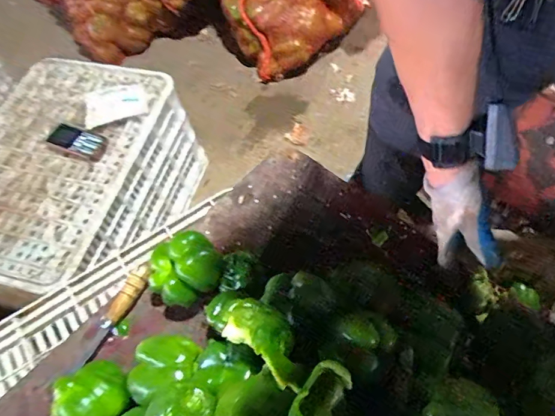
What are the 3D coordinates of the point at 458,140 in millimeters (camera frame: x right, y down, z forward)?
(184, -69, 436)

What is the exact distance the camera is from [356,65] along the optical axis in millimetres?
1255

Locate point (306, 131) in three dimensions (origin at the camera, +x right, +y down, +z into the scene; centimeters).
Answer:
(8.1, -20.5, 118.2)

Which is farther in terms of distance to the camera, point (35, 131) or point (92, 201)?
point (35, 131)

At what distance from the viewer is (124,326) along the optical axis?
0.597m

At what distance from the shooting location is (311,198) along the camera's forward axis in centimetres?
66.2

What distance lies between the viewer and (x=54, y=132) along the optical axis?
0.895m

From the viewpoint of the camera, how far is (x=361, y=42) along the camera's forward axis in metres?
1.267

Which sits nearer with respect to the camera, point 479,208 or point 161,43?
point 479,208

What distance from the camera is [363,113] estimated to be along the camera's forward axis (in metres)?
1.171

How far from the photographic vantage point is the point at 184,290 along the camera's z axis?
22.68 inches

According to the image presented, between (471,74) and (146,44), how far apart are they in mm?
1250

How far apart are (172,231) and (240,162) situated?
48.2 centimetres

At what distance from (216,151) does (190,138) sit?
97mm

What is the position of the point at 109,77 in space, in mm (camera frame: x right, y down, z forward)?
(-349, -273, 950)

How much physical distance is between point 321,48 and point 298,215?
795mm

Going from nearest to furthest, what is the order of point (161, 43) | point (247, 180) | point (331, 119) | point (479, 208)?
1. point (479, 208)
2. point (247, 180)
3. point (331, 119)
4. point (161, 43)

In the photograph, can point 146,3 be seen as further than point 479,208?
Yes

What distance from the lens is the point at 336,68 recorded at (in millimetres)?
1260

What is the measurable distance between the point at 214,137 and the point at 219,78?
23.5cm

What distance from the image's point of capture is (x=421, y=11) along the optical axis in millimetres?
364

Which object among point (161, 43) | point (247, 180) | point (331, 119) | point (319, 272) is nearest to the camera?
point (319, 272)

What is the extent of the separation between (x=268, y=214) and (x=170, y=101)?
42.0 centimetres
